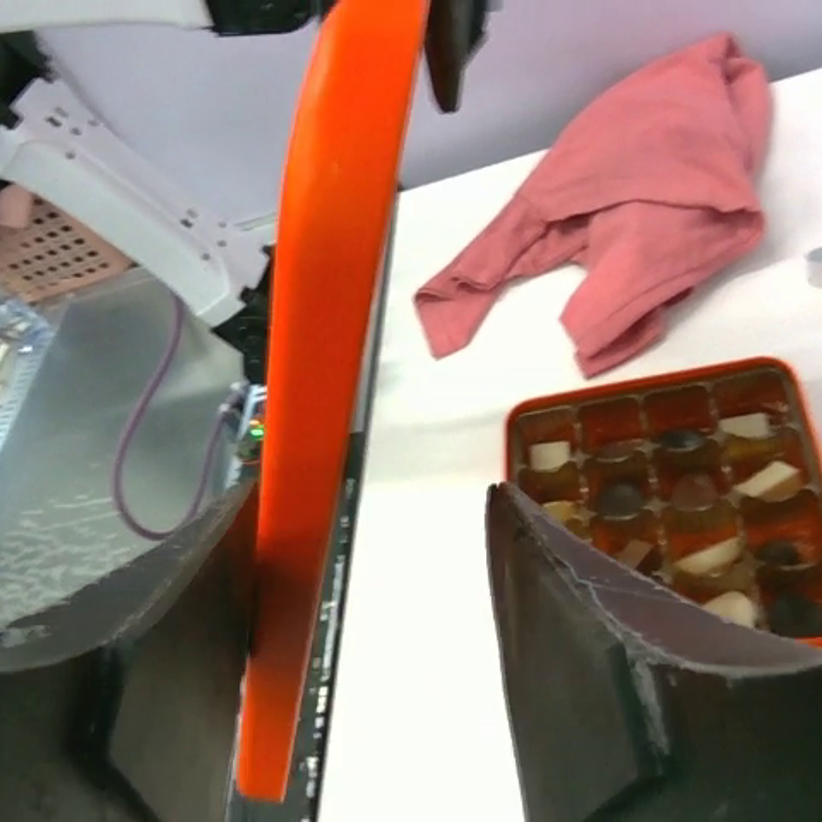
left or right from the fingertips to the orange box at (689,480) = right
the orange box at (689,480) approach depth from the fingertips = 18.1 centimetres
